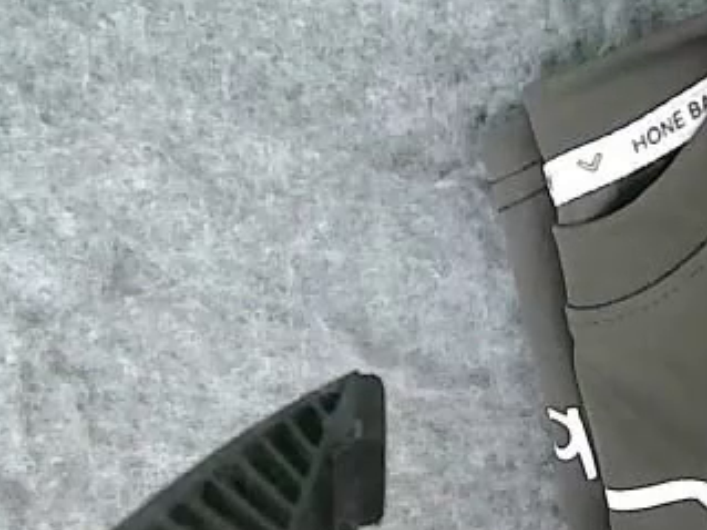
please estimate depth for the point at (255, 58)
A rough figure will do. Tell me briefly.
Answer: 23 centimetres from the camera.
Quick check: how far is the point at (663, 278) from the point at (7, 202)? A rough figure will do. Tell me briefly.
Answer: 15 centimetres or so.
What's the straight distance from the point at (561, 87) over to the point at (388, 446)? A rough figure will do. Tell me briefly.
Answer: Estimated: 10 centimetres.
